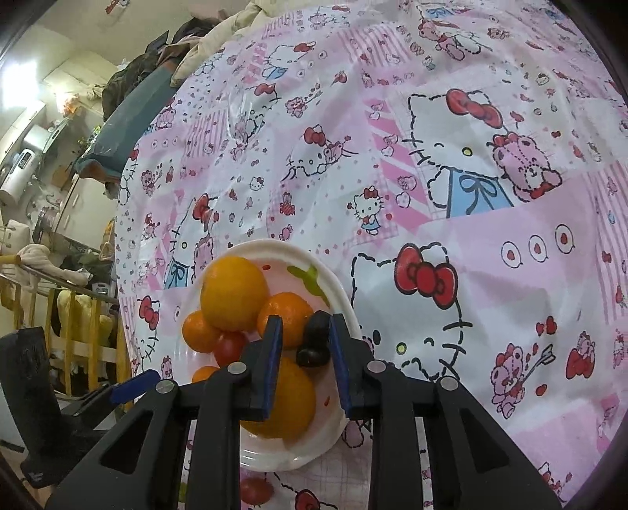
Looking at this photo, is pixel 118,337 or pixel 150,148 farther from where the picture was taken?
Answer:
Pixel 118,337
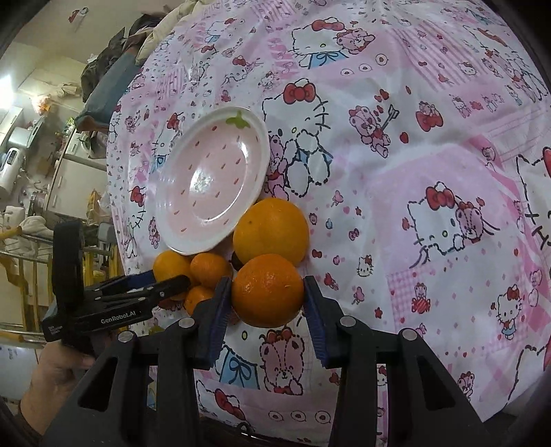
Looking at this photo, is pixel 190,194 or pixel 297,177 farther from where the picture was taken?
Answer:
Pixel 190,194
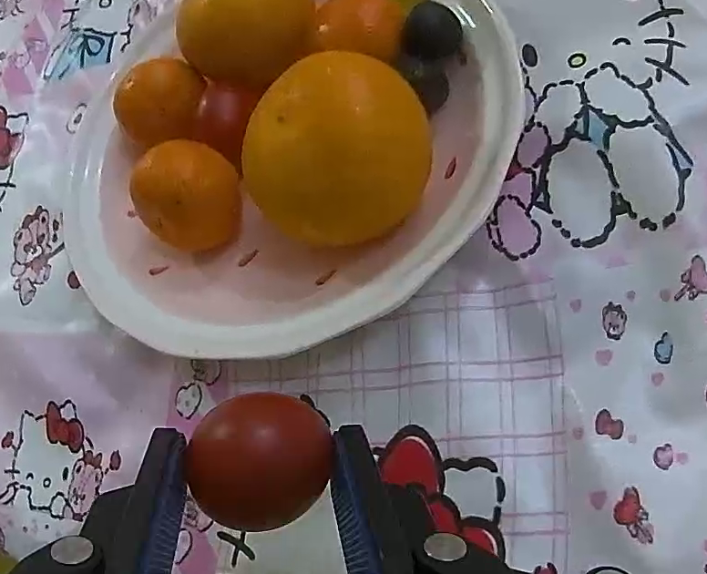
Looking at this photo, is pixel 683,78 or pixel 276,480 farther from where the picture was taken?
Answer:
Pixel 683,78
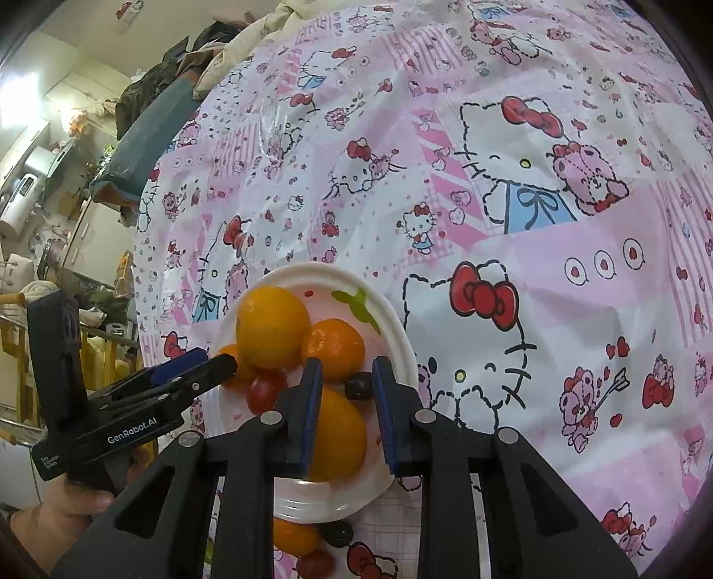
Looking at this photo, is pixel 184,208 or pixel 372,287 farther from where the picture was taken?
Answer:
Pixel 184,208
